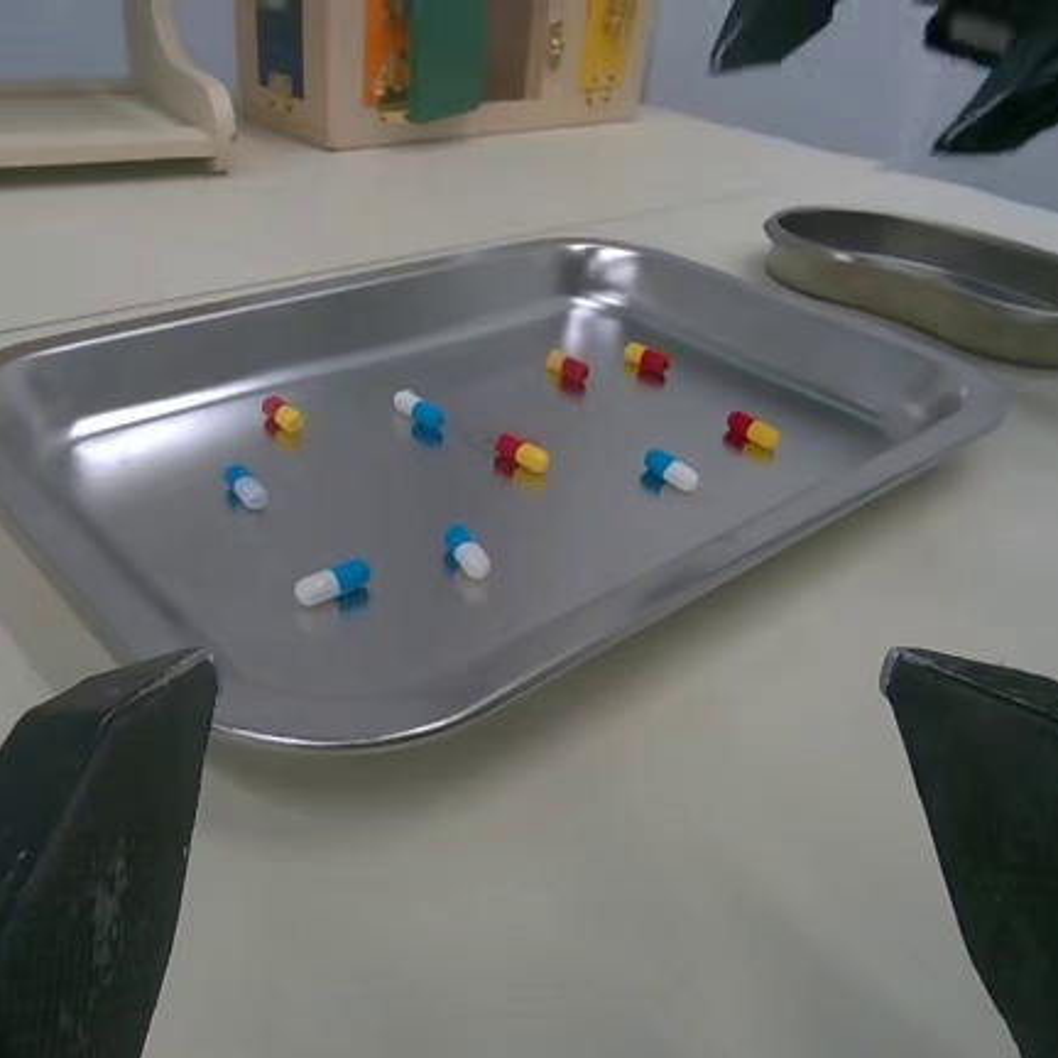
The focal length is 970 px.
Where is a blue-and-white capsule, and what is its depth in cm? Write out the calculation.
Pixel: (339, 581)
Endpoints: (296, 596), (367, 570)
Apparent size = √((367 − 296)² + (596 − 570)²) = 76 px
Physical size ≈ 2.0 cm
Distance = focal length × physical size ÷ apparent size = 970 × 2.0 ÷ 76 = 25.5 cm
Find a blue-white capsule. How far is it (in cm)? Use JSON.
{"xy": [253, 495], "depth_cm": 27.9}
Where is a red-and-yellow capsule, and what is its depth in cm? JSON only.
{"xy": [275, 405], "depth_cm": 32.3}
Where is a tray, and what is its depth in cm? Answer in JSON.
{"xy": [101, 434], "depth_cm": 30.6}
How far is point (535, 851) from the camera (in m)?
0.183
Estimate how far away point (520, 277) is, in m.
0.420
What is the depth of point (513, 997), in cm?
15.8
